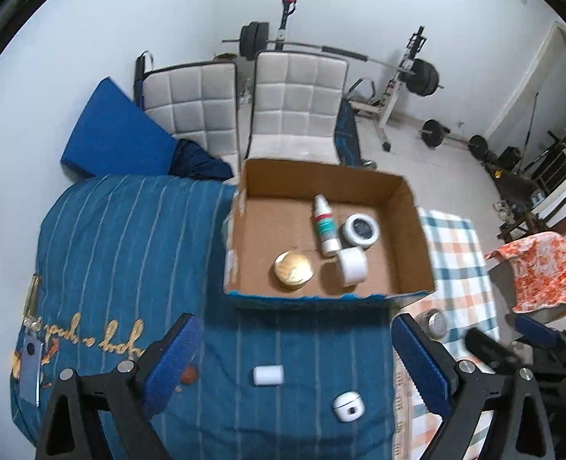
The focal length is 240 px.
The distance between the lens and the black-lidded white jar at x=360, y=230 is 469 mm.
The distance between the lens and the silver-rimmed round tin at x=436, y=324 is 367 mm.
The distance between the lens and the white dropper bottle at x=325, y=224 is 470 mm.
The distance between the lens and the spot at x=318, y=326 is 395 mm.
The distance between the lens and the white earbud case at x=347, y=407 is 311 mm.
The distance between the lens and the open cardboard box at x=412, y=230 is 426 mm.
